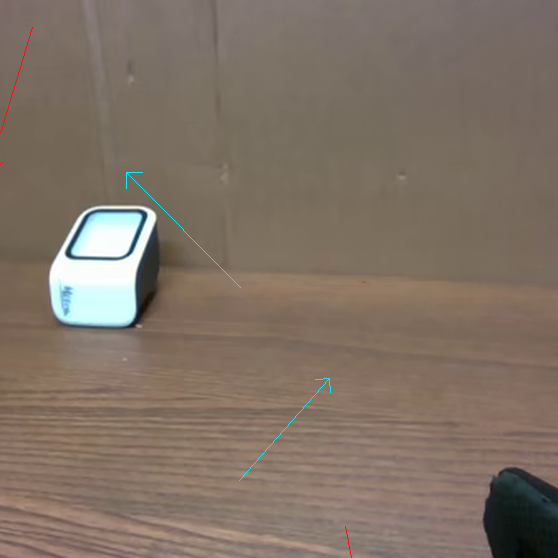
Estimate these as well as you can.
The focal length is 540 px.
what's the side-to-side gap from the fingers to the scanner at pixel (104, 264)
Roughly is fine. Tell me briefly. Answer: From here, 0.12 m to the left.
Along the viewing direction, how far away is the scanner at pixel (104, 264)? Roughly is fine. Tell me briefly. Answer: About 0.52 m.
